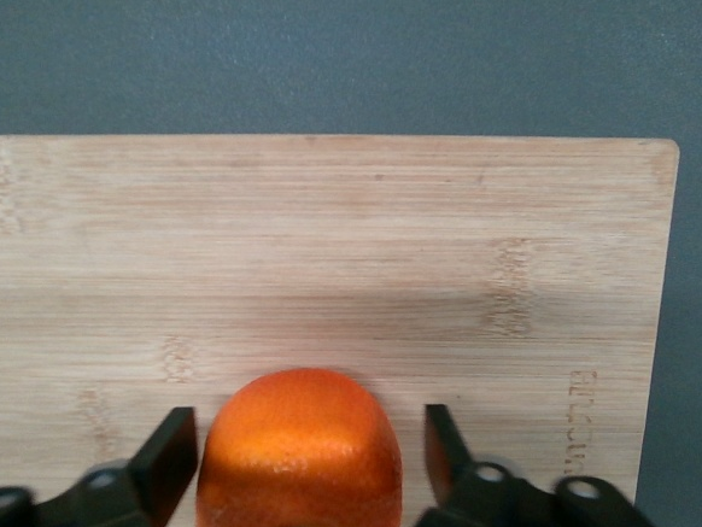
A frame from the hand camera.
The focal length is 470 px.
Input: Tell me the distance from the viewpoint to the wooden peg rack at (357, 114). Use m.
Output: not found
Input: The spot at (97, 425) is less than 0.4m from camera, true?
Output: yes
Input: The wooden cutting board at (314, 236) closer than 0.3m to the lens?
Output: yes
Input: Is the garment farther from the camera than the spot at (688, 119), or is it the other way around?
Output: no garment visible
